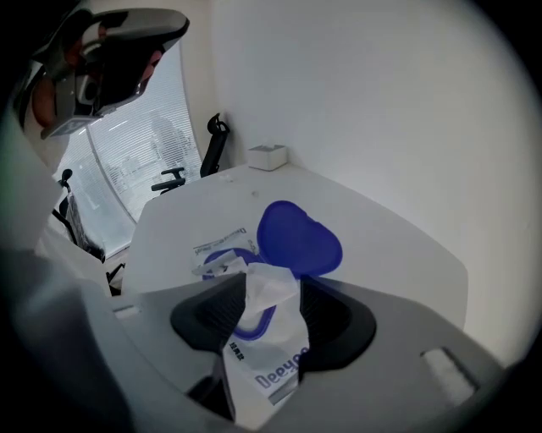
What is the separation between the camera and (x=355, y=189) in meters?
0.327

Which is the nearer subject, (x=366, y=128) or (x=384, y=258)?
(x=384, y=258)

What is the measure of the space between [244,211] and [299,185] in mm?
178

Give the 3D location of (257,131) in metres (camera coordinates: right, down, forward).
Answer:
(-0.088, -0.434, 0.596)

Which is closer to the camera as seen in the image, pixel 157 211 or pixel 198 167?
pixel 157 211

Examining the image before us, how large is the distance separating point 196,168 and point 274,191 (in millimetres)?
1408

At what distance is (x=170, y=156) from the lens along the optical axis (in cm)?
107.0

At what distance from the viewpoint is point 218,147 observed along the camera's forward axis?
0.756m

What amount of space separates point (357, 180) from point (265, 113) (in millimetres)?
478

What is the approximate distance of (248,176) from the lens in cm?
41.5

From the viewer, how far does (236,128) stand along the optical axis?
764 mm

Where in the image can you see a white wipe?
(266, 296)

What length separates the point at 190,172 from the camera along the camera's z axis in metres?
1.303

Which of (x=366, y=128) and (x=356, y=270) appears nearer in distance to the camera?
(x=356, y=270)

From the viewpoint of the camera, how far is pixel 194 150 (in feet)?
3.860

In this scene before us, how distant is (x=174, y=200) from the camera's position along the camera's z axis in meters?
0.326

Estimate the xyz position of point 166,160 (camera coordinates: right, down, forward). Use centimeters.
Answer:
(-114.9, -57.8, 106.4)

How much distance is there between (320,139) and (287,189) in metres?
0.191
